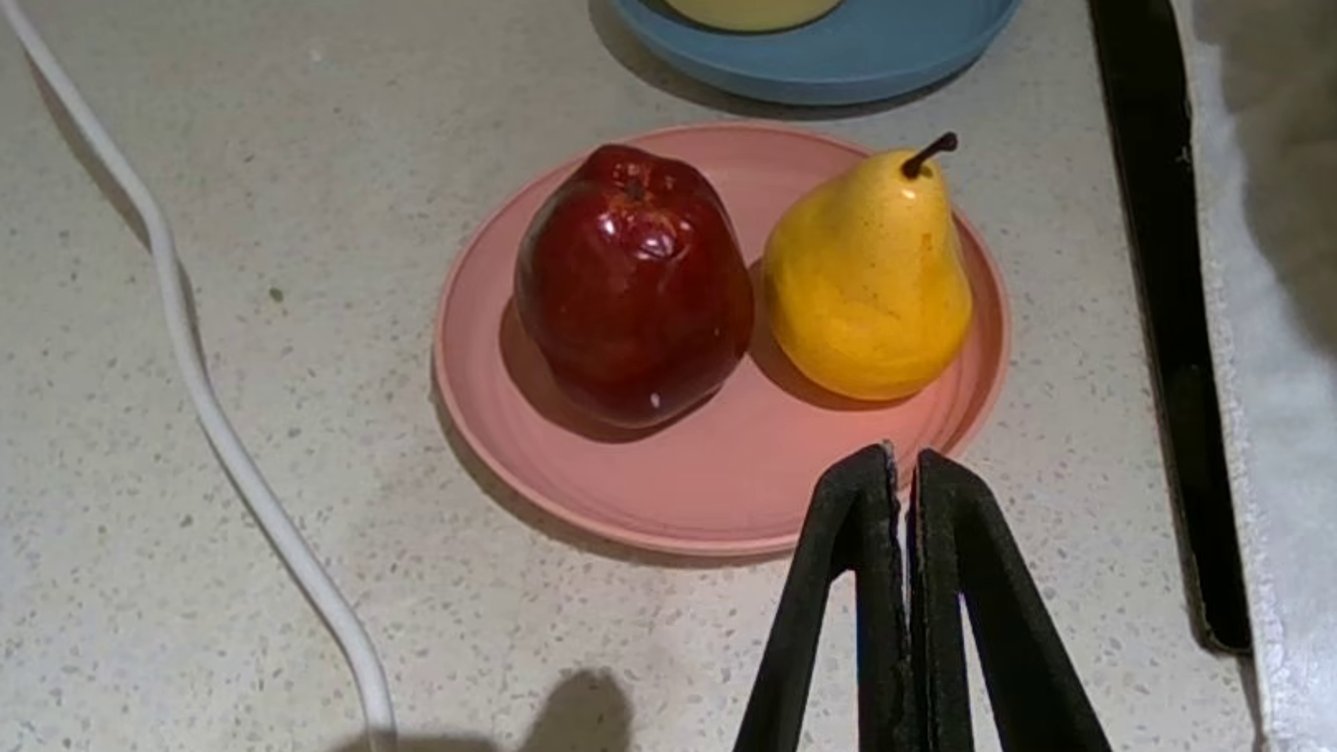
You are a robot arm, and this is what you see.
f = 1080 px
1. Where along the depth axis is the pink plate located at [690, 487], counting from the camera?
14.2 in
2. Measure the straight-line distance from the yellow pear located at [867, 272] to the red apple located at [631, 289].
2.9 in
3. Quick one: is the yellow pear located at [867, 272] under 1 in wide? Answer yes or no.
no
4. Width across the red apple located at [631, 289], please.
2.8 in
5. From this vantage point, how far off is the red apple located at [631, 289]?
12.5 in
